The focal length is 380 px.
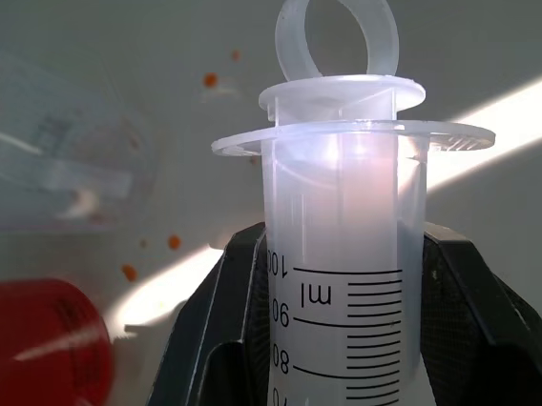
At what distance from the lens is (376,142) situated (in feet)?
0.237

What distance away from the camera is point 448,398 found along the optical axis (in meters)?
0.065

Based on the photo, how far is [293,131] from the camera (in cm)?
7.4

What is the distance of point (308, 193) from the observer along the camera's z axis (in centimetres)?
7.6

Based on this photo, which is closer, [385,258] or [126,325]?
[385,258]

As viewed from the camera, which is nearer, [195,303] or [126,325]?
[195,303]

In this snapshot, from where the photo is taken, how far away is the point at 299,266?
7.5cm

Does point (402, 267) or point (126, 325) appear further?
point (126, 325)

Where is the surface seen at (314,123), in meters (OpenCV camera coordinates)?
(0.008, -0.015, 0.072)

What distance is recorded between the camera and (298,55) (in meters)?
0.085

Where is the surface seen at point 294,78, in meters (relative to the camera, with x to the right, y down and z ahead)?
(0.005, -0.028, 0.085)

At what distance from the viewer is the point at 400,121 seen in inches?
2.77

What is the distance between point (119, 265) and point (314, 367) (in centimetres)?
13.7

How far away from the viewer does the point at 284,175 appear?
7.9 centimetres

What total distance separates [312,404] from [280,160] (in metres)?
0.050

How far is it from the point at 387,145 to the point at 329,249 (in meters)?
0.023

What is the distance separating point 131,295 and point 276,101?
137 mm

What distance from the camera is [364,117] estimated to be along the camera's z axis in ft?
0.259

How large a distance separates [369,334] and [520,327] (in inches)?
0.98

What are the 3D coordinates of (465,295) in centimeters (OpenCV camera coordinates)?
(3.3, 1.6, 6.3)
